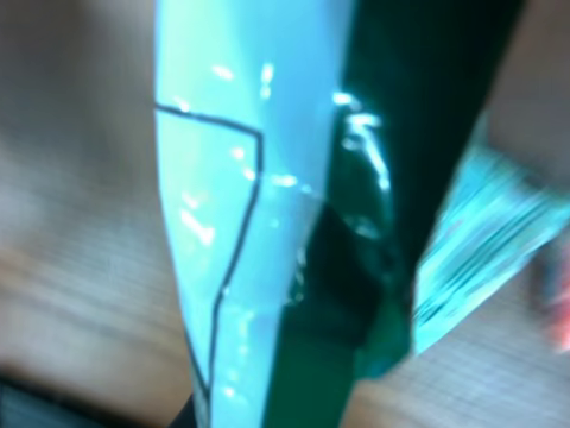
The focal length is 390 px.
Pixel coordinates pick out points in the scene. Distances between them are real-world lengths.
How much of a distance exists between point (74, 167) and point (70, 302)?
116 millimetres

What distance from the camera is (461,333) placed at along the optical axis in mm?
265

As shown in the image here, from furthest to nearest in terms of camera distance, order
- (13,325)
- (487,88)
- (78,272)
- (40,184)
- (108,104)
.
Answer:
(13,325) > (78,272) > (40,184) > (108,104) > (487,88)

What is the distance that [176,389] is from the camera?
0.315 metres

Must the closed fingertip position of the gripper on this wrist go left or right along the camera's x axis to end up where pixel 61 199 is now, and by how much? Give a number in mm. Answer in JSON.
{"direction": "left", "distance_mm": 157}

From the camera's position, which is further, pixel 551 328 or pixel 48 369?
pixel 48 369

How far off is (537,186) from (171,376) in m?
0.292

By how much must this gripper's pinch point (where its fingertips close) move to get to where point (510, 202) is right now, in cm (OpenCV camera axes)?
(12.6, -4.1, 11.7)

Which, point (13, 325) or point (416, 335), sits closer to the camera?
point (416, 335)

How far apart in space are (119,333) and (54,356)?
0.251 ft

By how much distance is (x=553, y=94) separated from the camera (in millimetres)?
213

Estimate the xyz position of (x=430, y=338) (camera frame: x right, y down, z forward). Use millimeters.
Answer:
(88, 76, 242)

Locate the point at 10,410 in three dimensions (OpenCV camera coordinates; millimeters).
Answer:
(-256, 184, 336)

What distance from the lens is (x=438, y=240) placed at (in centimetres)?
22.5

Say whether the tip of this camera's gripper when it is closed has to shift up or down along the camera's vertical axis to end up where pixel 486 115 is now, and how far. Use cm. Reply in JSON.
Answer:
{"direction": "up", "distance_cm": 8.8}

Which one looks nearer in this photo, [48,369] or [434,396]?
[434,396]

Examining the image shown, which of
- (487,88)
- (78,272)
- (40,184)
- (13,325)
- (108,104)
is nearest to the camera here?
(487,88)

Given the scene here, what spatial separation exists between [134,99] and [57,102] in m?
0.057

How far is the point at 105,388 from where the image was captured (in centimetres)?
32.6

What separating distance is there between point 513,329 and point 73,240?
1.031 ft

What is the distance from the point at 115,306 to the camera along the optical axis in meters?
0.296

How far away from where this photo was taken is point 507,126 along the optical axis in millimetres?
221

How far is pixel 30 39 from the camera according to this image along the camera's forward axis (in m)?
0.236

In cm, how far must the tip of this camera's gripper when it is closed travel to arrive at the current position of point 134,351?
25.5

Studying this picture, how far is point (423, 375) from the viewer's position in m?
0.279

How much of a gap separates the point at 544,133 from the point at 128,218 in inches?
10.31

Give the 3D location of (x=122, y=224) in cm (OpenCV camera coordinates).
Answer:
(-11.8, 0.7, 27.1)
